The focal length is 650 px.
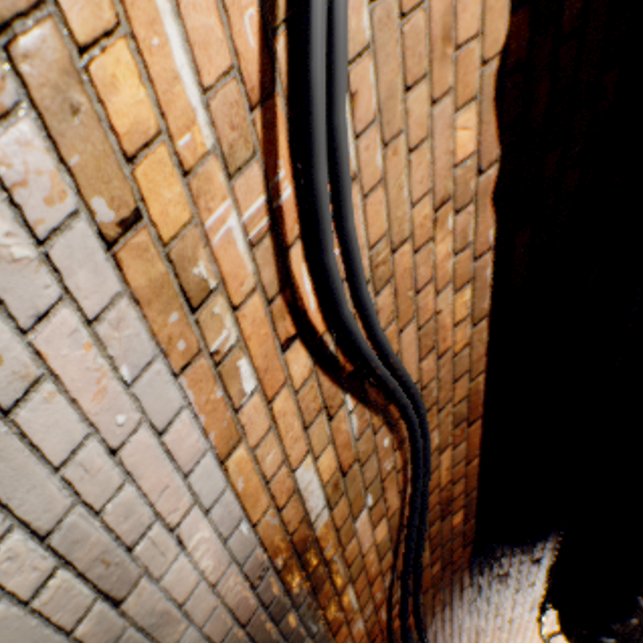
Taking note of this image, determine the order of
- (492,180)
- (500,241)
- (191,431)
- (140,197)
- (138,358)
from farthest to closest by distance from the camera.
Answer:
(500,241) → (492,180) → (191,431) → (138,358) → (140,197)

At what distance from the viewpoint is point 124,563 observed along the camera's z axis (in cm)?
118

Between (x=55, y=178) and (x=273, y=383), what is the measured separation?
0.76m

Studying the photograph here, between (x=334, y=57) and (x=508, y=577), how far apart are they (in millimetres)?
4369

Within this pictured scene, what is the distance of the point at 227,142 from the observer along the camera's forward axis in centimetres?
112

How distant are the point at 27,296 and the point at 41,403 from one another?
0.55 ft

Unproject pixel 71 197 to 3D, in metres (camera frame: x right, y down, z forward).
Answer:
(-0.34, -0.17, 0.87)

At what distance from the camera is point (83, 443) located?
1.00 meters

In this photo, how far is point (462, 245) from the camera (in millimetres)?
2077

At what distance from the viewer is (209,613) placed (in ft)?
5.04

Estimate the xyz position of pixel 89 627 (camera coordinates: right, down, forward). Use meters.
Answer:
(-0.44, 0.59, 1.13)

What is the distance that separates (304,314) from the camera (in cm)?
152

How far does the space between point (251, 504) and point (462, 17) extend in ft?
4.03

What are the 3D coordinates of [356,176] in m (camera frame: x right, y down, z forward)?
(0.07, -0.31, 1.51)

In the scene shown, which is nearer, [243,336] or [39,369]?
[39,369]

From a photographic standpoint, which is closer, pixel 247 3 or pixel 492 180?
pixel 247 3

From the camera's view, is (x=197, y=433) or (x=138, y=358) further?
(x=197, y=433)

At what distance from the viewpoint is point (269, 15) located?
3.70 ft

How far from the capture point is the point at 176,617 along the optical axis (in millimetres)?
1402

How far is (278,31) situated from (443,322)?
49.9 inches

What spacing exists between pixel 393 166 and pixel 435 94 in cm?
19

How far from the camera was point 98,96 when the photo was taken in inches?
34.4

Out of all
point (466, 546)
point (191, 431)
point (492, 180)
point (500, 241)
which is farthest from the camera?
point (466, 546)
